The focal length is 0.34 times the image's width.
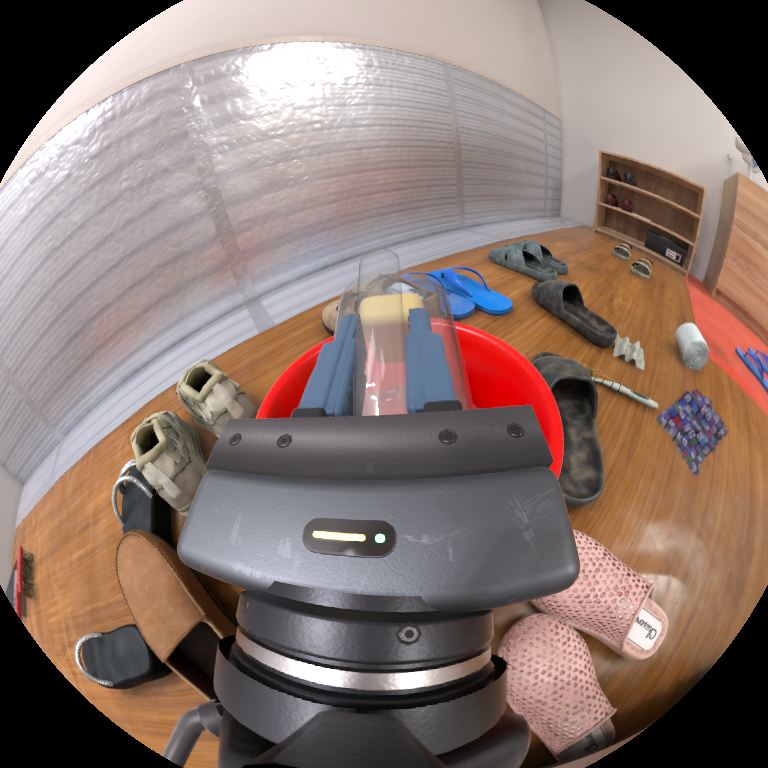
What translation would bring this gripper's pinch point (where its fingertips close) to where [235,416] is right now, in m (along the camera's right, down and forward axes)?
(-0.200, 0.074, 0.158)

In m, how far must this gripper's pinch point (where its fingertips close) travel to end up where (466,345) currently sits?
0.172

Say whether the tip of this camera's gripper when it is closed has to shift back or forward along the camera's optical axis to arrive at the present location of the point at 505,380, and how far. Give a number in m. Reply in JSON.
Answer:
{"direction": "forward", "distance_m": 0.111}

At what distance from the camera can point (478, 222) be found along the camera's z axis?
1108 mm

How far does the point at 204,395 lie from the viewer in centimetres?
27.9

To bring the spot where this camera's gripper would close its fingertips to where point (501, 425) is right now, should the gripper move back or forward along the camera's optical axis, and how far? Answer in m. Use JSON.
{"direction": "back", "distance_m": 0.089}

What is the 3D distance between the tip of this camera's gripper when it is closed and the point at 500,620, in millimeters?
283

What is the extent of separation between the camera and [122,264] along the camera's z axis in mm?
415

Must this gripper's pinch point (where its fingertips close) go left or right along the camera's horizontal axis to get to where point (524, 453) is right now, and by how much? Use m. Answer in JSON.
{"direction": "right", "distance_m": 0.032}

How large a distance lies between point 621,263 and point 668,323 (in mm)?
554

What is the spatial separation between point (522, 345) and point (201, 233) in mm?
864

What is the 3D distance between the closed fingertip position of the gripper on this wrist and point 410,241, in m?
0.999

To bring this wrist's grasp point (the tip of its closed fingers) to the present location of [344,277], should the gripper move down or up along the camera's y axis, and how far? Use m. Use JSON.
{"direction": "up", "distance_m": 0.296}

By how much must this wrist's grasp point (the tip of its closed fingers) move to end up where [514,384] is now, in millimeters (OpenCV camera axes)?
(134, 31, 98)

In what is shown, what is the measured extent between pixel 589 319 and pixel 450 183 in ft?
2.910

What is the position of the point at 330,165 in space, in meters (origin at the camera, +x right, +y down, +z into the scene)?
(-0.173, -0.705, 0.624)

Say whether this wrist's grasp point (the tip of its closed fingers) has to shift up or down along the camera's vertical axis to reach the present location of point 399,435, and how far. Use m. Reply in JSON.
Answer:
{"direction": "down", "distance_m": 0.043}

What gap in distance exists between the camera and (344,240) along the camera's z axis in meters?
0.816

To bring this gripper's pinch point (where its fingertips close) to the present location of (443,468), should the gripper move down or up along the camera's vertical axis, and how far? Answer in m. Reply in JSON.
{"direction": "down", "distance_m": 0.050}

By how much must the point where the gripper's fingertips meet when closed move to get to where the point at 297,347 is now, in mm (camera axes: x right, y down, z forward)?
(-181, -45, 367)
